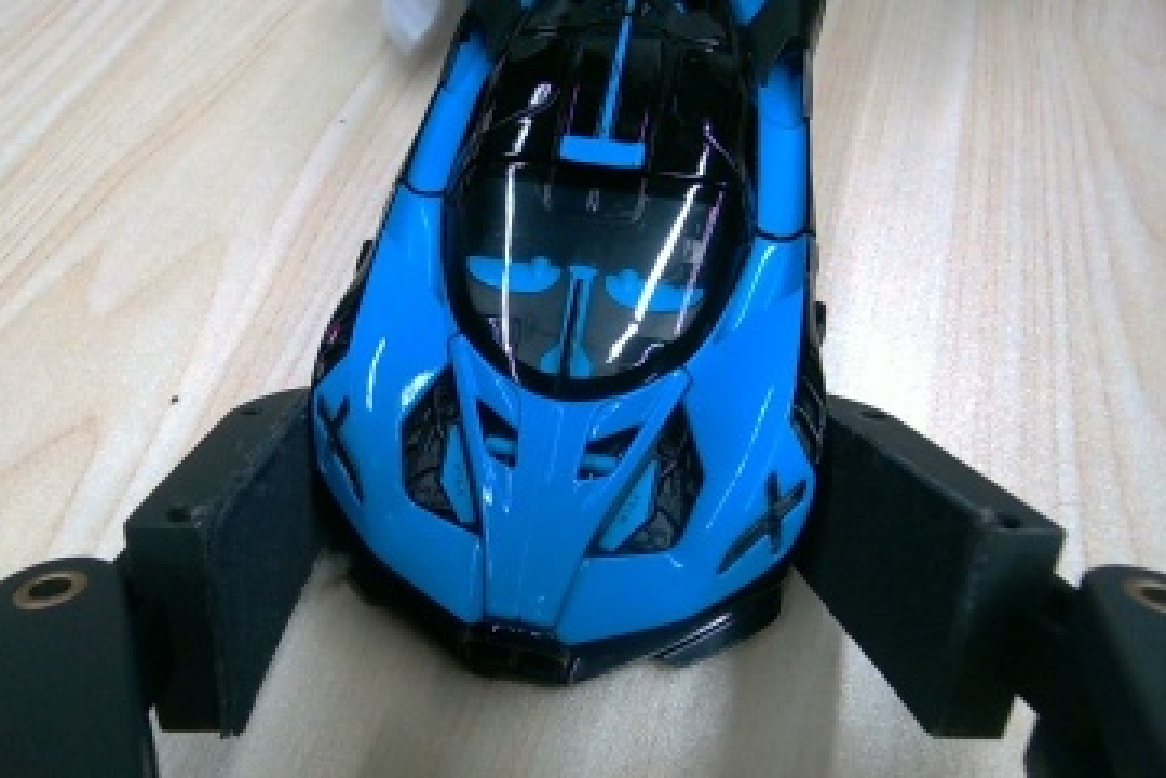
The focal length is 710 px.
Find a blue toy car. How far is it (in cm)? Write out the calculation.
Pixel: (568, 380)
Edges: (325, 341), (817, 341)
Size in pixels = 817 - 325 = 492 px
Actual size: about 6.0 cm
Distance from the camera = focal length * actual size / size in pixels = 710 * 6.0 / 492 = 8.7 cm
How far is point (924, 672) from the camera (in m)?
0.067
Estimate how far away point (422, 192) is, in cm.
9.6
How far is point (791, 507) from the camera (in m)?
0.077
